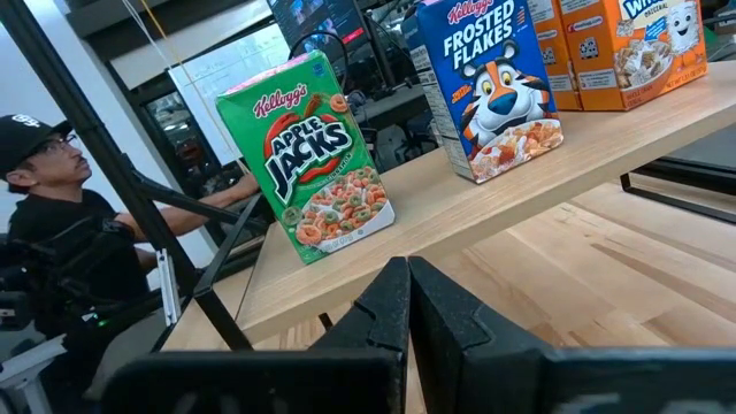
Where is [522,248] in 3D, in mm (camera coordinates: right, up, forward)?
(174, -46, 433)

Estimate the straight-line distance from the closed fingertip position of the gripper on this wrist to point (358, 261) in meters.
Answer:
0.12

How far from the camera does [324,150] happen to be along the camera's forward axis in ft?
0.78

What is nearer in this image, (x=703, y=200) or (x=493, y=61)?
(x=493, y=61)

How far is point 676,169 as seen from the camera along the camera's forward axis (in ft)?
1.41

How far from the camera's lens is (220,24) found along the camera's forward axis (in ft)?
10.60

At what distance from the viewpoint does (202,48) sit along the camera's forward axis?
326.5 centimetres

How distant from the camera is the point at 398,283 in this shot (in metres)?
0.09

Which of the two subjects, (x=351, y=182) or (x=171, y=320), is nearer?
(x=351, y=182)

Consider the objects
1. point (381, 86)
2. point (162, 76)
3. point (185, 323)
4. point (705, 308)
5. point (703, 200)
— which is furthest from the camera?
point (162, 76)

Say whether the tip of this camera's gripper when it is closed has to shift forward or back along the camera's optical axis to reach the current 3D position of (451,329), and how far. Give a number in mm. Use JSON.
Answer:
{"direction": "back", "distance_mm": 44}

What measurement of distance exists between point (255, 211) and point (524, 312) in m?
0.27

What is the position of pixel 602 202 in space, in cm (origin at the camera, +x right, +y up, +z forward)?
(27.8, 0.7, 45.0)

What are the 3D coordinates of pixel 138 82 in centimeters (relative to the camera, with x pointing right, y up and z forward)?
(-206.1, 111.5, 325.4)

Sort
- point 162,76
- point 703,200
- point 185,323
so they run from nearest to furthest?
point 703,200
point 185,323
point 162,76

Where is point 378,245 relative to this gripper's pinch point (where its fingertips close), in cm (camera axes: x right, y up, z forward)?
(-0.7, -0.4, 12.7)

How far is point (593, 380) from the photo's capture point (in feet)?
0.11

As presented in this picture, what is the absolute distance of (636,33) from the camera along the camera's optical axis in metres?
0.26

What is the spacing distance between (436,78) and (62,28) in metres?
3.80

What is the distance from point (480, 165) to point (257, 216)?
22.0cm

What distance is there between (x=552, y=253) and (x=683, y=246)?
0.366 ft

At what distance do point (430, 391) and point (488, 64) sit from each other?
8.52 inches

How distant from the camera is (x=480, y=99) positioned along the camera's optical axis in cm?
24.5

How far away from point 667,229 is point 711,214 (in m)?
0.04

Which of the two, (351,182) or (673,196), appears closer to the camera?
(351,182)

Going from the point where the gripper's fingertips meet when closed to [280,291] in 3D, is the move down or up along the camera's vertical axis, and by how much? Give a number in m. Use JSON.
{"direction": "down", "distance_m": 0.033}

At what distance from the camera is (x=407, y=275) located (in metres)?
0.09
